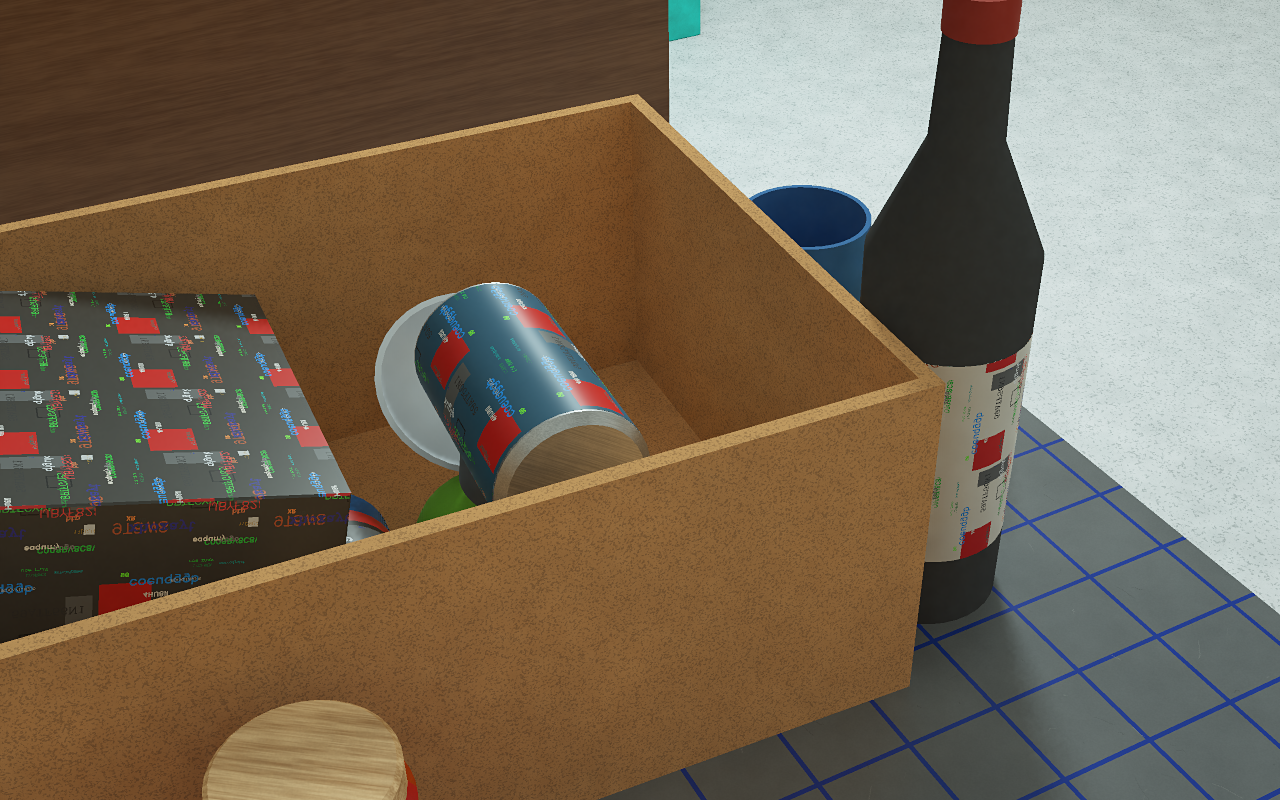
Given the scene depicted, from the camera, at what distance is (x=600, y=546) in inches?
22.37

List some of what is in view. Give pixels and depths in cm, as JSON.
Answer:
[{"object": "can", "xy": [518, 393], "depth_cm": 59.8}]

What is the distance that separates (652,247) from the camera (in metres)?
0.839

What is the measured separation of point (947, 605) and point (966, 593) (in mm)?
11

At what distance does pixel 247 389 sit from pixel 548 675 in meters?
0.182

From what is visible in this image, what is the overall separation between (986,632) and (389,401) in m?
0.304

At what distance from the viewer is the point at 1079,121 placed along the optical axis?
2808 millimetres

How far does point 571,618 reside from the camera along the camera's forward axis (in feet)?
1.911

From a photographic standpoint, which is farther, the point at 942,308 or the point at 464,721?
the point at 942,308

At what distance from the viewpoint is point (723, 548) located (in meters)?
0.597

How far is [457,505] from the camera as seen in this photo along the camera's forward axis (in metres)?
0.697

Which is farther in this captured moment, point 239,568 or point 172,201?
point 172,201

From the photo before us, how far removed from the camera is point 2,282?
72.5cm

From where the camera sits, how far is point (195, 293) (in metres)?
0.769

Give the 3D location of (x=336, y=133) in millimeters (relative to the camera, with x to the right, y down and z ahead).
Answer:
(-217, -190, 1086)

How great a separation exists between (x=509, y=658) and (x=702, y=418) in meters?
0.282

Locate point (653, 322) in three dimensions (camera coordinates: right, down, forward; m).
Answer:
(0.008, -0.044, 0.868)

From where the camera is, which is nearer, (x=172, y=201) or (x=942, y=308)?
(x=942, y=308)
